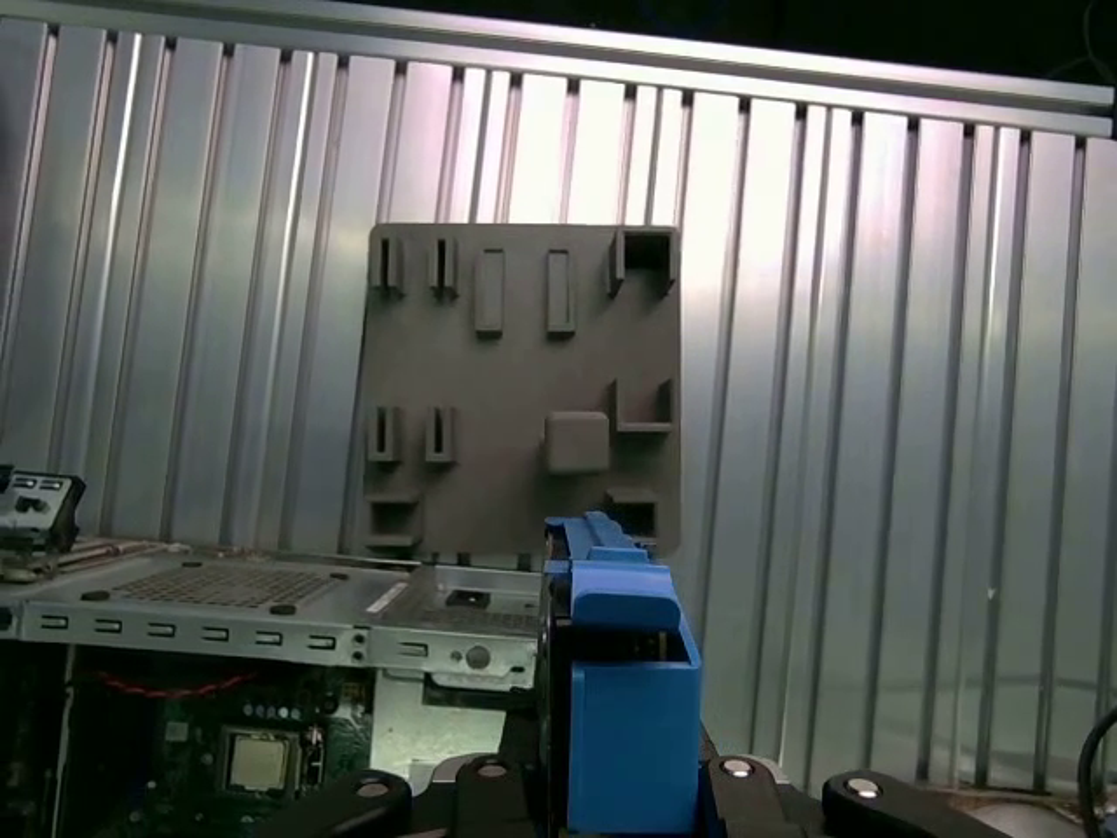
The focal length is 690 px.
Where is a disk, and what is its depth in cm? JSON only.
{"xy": [622, 699], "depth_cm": 10.8}
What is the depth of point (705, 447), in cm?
46.4
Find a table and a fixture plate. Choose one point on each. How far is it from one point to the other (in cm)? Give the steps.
Table: at (906, 439), depth ≈ 46.8 cm
Fixture plate: at (522, 384), depth ≈ 45.4 cm
Difference across the image ≈ 26.3 cm
Depth difference = 46.8 − 45.4 = 1.4 cm
Distance = √(difference across the image² + depth difference²) = √(26.3² + 1.4²) = 26.3 cm
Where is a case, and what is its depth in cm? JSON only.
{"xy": [227, 603], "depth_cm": 30.1}
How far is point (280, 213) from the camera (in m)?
0.46
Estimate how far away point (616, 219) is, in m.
0.47
